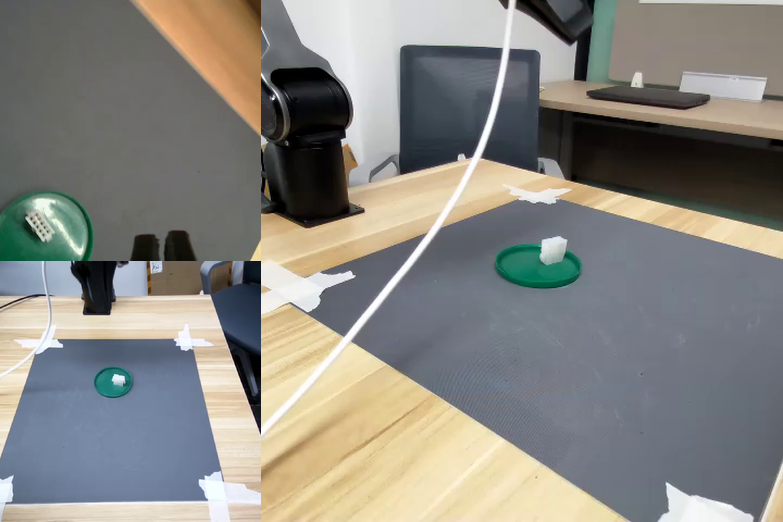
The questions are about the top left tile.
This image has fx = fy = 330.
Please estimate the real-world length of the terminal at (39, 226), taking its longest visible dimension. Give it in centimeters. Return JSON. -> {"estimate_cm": 3.2}
